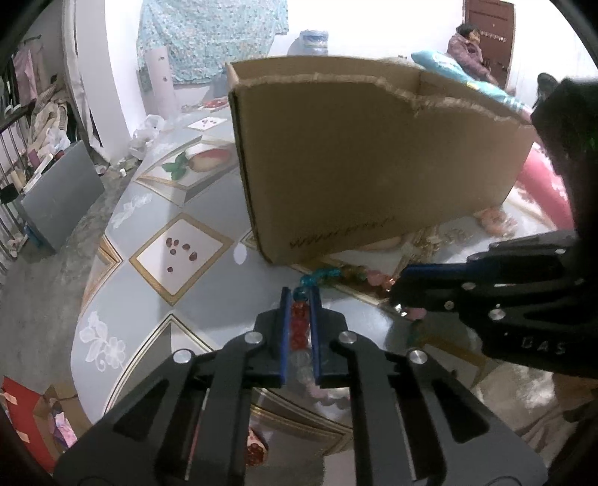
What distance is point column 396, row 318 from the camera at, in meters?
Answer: Around 0.127 meters.
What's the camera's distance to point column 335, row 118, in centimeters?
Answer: It's about 8.4 centimeters away.
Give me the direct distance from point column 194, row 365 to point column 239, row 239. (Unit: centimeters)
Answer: About 11.6 centimeters.
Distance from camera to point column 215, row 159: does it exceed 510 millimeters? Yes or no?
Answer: No.
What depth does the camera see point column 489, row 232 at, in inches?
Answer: 6.8 inches or so.
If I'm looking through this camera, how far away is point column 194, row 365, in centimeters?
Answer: About 6.1 centimeters from the camera.
